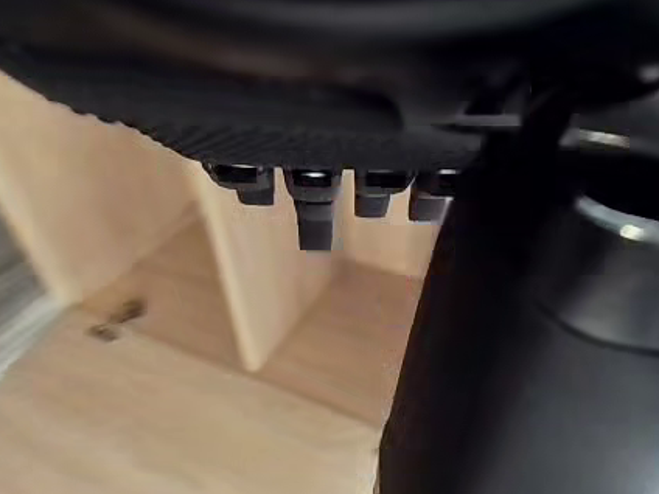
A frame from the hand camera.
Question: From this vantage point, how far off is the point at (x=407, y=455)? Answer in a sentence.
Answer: The camera is 2.6 inches from the point at (x=407, y=455).

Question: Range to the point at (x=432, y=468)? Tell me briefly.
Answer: Estimated at 2.3 inches.

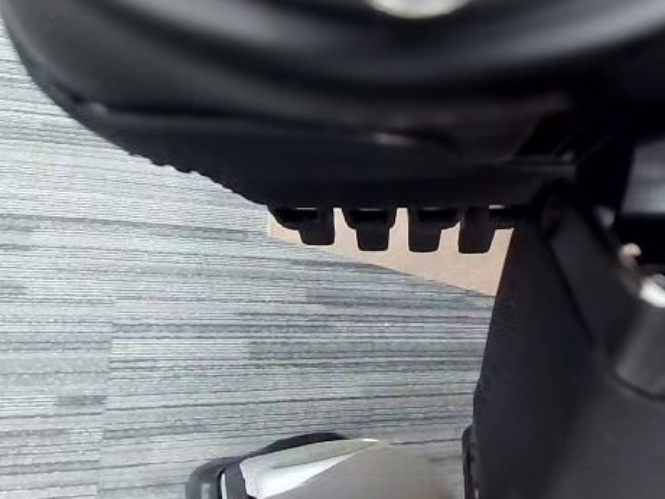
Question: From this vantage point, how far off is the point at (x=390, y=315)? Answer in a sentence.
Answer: The camera is 23.8 inches from the point at (x=390, y=315).

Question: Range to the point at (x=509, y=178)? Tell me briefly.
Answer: Estimated at 2.3 inches.

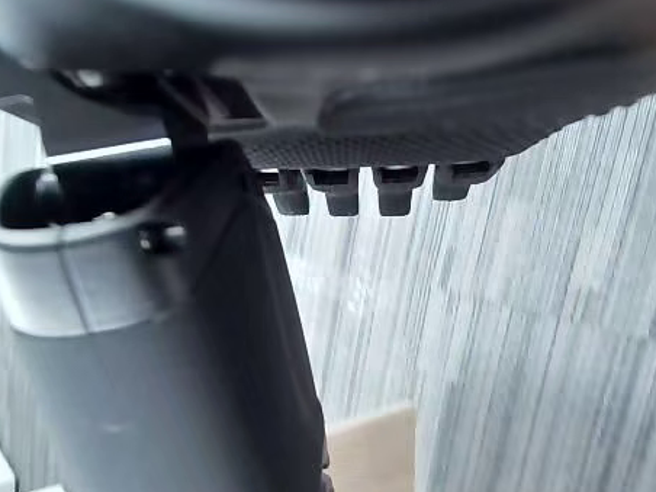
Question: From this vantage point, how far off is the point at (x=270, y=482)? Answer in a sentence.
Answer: The camera is 2.4 inches from the point at (x=270, y=482).

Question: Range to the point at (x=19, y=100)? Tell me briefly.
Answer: Estimated at 2.2 inches.

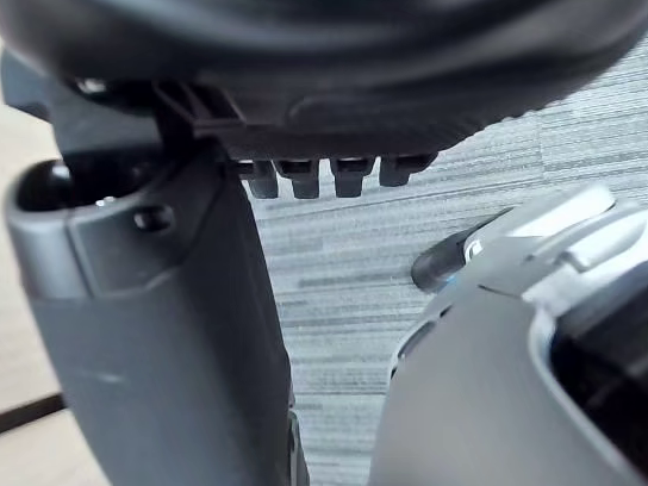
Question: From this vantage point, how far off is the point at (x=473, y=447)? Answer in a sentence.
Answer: The camera is 2.2 inches from the point at (x=473, y=447).

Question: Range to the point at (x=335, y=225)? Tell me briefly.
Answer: Estimated at 24.8 inches.

